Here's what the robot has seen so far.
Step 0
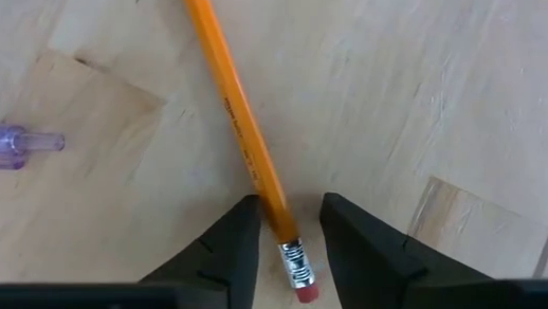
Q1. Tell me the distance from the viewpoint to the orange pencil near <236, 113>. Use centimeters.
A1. ~10.4 cm

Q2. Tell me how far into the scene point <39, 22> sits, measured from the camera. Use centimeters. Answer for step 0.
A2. ~10.7 cm

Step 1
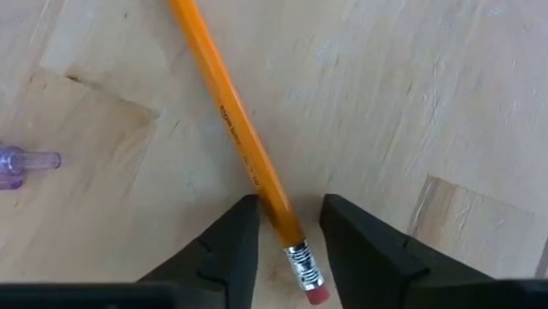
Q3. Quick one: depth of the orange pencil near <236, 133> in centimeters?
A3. ~10.5 cm

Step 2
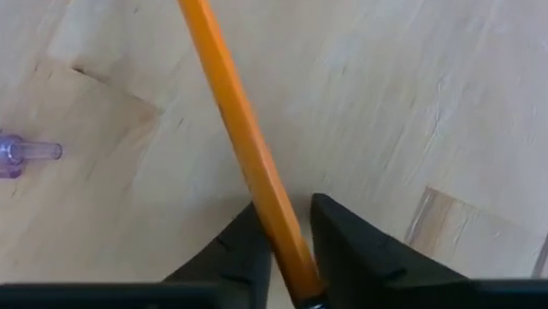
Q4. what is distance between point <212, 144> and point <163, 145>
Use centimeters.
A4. ~1.5 cm

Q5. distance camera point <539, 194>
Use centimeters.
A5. ~11.6 cm

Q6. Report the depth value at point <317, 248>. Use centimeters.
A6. ~10.1 cm

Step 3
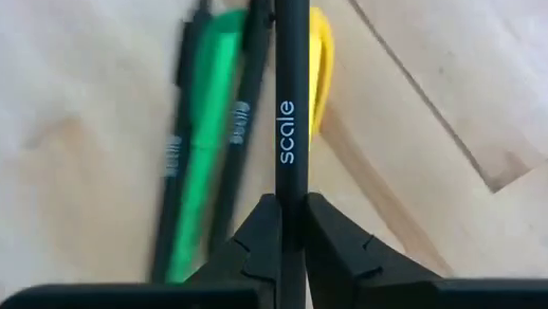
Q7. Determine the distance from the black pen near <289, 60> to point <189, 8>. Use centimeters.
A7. ~8.2 cm

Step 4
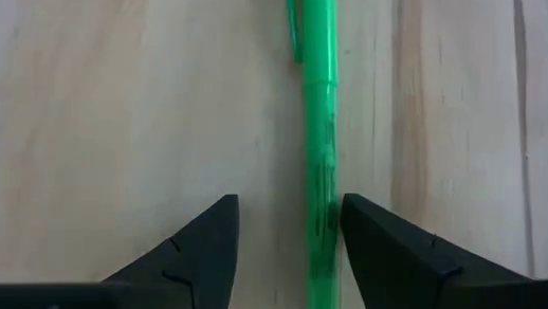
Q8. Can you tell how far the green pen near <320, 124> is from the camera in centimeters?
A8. ~10.2 cm

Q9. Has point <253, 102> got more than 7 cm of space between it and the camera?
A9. Yes

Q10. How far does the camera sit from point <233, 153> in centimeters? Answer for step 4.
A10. ~10.9 cm

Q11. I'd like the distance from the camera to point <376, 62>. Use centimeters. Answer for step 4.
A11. ~11.5 cm

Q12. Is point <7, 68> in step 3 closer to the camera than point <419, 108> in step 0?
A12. No

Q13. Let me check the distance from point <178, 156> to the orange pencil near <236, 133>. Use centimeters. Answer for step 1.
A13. ~2.1 cm

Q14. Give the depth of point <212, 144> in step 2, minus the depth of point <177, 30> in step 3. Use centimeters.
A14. -4.8 cm

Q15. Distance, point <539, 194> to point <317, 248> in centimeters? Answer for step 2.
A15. ~7.8 cm

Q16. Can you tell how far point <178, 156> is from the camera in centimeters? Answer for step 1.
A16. ~10.9 cm

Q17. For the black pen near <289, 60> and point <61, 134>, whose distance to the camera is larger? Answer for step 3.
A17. Point <61, 134>

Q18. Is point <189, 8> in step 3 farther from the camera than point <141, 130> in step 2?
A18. Yes

